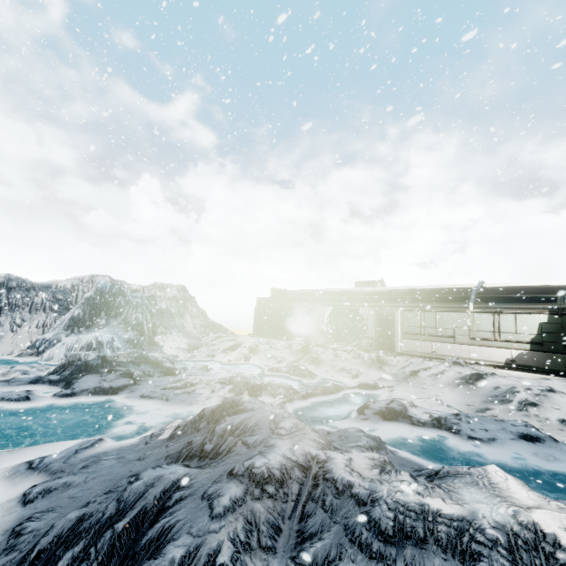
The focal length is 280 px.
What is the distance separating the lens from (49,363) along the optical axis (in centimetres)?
1516

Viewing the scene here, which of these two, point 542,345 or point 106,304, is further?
point 106,304

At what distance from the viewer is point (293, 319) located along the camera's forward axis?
24.2 metres

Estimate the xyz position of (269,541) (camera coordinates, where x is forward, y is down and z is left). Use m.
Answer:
(2.75, 2.52, 0.13)

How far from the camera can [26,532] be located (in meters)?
3.71

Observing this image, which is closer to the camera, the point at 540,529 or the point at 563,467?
the point at 540,529

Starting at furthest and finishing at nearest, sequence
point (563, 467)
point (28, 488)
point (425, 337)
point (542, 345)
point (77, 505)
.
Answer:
1. point (425, 337)
2. point (542, 345)
3. point (563, 467)
4. point (28, 488)
5. point (77, 505)

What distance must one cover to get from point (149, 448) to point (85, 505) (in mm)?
2177

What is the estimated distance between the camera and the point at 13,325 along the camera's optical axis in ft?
63.1

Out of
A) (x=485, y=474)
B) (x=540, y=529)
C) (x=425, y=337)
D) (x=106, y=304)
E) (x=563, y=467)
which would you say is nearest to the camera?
(x=540, y=529)

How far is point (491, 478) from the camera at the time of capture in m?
3.29

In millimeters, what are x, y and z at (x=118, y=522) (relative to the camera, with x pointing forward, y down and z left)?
(3061, 2587, 1784)

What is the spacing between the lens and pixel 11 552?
339 cm

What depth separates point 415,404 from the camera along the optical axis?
10383 millimetres

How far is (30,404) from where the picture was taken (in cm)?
899

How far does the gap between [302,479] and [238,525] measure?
90 cm

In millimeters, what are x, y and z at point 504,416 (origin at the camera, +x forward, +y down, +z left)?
(9195, 4353, -7198)

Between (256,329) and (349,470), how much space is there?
24.2 metres

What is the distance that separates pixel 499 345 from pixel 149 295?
27.0 m

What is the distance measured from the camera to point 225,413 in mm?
5387

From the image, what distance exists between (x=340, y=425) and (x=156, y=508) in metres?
6.40

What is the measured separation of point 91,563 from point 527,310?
58.9 ft

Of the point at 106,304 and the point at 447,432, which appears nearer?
the point at 447,432
